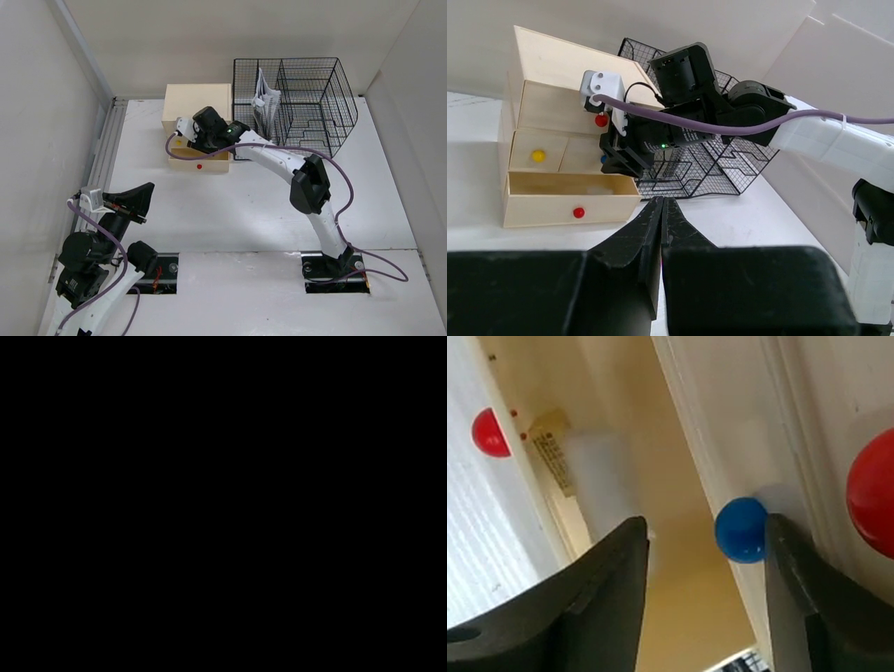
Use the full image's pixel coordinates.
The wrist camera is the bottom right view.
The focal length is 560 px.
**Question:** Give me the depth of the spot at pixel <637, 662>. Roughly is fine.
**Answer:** The camera is 23 centimetres from the spot at pixel <637, 662>.

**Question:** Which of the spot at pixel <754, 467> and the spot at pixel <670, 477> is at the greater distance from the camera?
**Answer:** The farther one is the spot at pixel <670, 477>.

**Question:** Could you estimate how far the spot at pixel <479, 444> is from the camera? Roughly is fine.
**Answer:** I'd say 21 centimetres.

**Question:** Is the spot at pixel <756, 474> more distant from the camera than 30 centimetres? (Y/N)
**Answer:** N

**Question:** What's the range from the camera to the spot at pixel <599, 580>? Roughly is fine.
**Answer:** It's roughly 10 centimetres from the lens.

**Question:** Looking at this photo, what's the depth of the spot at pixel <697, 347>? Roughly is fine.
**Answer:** Somewhere near 14 centimetres.

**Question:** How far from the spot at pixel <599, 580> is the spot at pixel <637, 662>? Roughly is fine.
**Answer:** Just about 13 centimetres.

